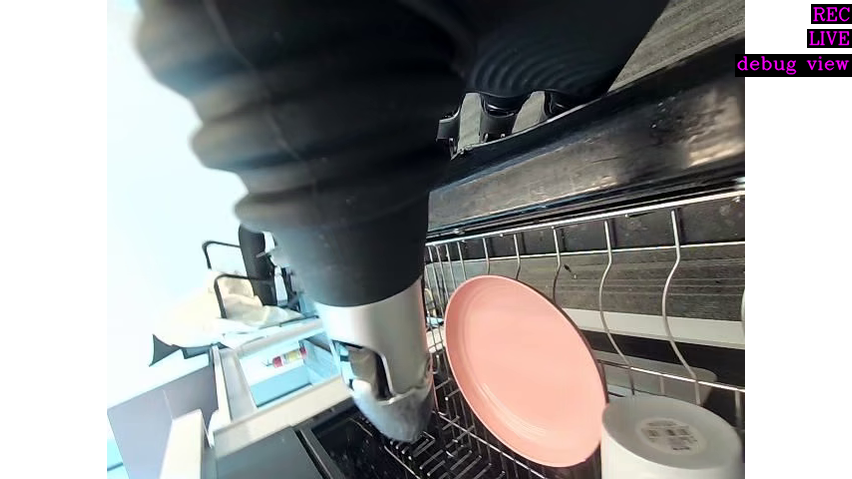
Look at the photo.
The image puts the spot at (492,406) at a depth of 0.386 m.
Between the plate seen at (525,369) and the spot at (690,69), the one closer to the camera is the spot at (690,69).
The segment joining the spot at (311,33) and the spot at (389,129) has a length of 0.028 m.
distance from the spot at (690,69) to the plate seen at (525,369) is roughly 0.299 m
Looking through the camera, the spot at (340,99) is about 0.088 m away.
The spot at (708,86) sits 0.127 m from the camera.
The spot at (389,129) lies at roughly 0.086 m from the camera.
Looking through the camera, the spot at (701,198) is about 0.135 m away.
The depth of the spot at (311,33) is 0.070 m.
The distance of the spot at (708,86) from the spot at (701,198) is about 0.048 m.
